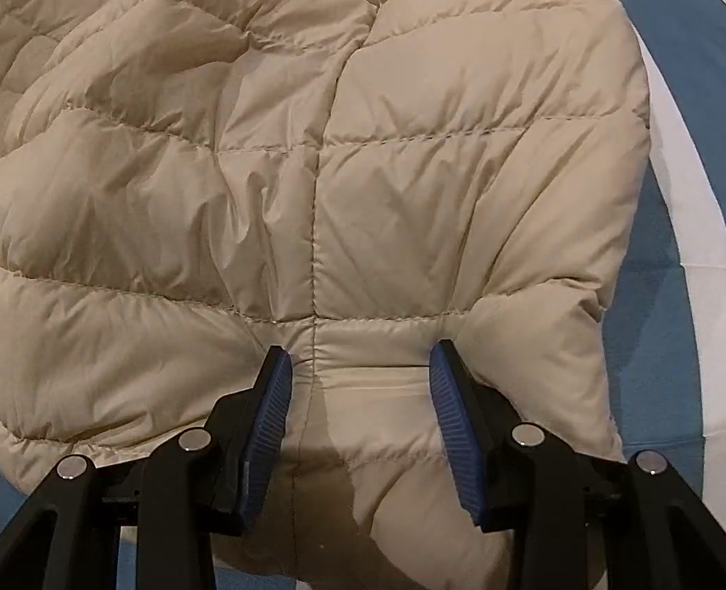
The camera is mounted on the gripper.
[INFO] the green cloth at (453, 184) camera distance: No green cloth in this image
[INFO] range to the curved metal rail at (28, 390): Not visible
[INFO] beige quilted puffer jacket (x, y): (292, 134)
